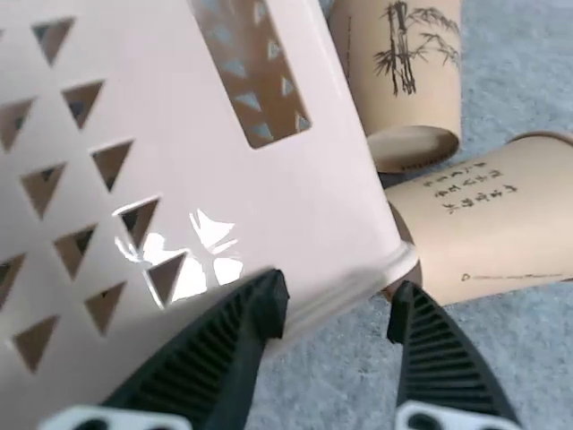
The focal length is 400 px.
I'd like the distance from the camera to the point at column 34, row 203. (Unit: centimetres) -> From the viewpoint of this photo, the point at column 34, row 203 is 10.7 cm away.
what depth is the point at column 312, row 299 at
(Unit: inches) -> The point at column 312, row 299 appears at a camera distance of 5.4 in.
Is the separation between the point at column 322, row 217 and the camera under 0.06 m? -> no
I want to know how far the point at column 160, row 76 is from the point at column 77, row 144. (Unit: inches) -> From the point at column 160, row 76 to the point at column 77, row 144 it is 1.2 in.
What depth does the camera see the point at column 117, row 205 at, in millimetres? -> The estimated depth of the point at column 117, row 205 from the camera is 114 mm.
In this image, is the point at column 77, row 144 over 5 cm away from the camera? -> yes
